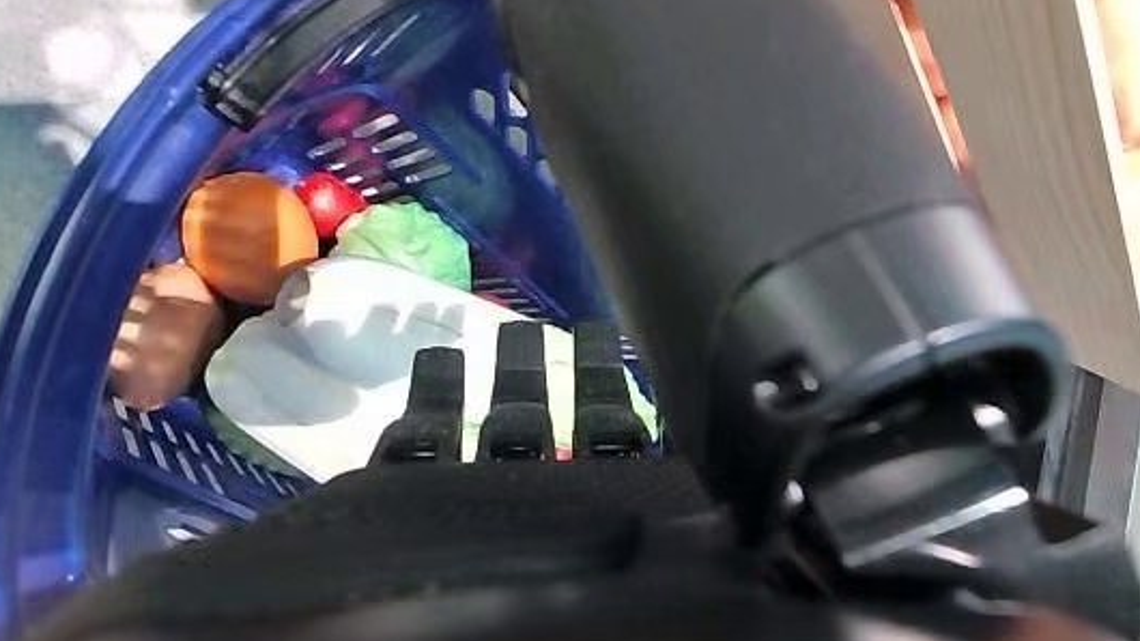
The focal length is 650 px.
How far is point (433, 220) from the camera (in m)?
0.374
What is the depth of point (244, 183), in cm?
33.9
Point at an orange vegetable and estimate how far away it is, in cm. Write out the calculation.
Position in the image: (248, 229)
Edges: (203, 276), (289, 189)
Size in the image = √((289 - 203)² + (276 - 189)²) = 122 px
Physical size ≈ 6.1 cm
Distance from the camera = focal length · physical size / size in the image = 650 · 6.1 / 122 = 32.5 cm
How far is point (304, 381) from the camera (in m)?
0.295
